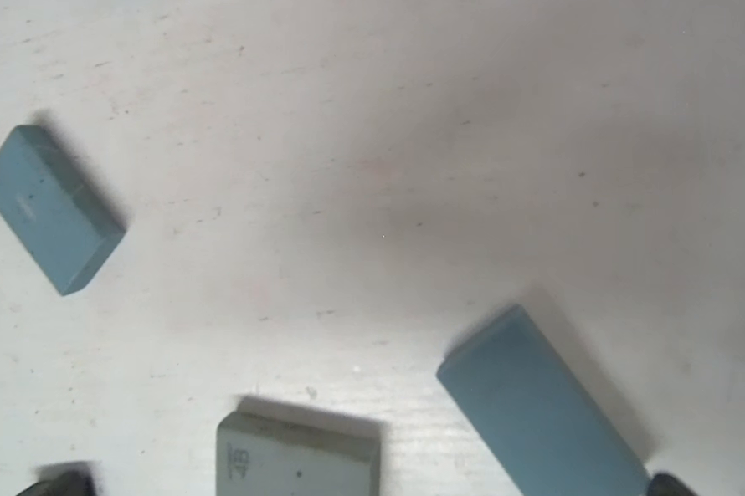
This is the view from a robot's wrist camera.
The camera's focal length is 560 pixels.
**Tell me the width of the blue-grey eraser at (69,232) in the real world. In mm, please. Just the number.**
27

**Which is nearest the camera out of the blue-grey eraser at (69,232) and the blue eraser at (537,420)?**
blue eraser

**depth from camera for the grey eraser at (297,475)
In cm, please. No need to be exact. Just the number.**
15

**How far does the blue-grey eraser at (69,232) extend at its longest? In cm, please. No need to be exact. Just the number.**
5

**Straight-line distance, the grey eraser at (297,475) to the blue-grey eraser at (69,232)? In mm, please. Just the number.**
92

